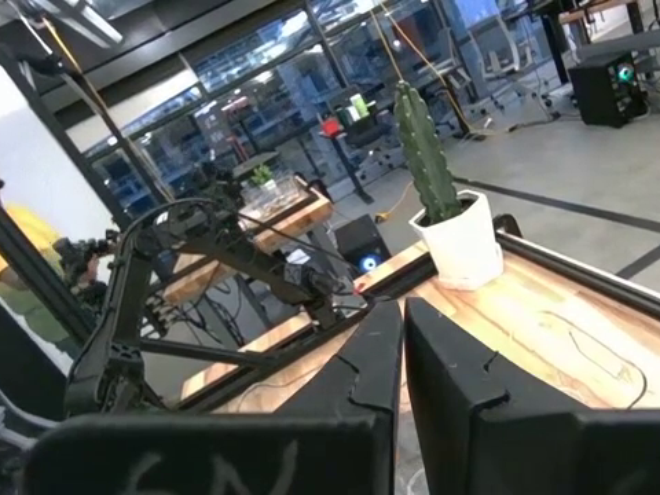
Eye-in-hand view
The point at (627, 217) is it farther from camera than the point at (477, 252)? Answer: Yes.
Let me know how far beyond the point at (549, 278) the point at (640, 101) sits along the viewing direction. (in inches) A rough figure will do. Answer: 92
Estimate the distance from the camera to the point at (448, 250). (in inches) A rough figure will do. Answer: 30
